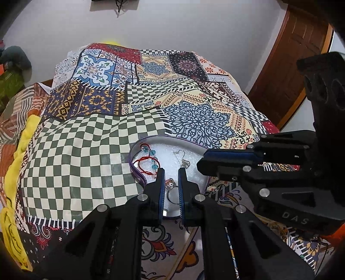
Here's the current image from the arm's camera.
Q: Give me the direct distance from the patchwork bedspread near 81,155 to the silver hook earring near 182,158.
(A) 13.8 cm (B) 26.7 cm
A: (A) 13.8 cm
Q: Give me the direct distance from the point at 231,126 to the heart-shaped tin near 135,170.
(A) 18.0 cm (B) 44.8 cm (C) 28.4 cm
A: (A) 18.0 cm
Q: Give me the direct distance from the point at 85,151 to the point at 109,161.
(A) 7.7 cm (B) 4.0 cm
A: (B) 4.0 cm
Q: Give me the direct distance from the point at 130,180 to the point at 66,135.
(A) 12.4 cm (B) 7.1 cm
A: (A) 12.4 cm
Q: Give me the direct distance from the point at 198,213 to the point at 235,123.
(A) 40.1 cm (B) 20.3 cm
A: (B) 20.3 cm
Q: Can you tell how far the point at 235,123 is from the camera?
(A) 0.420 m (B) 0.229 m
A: (B) 0.229 m
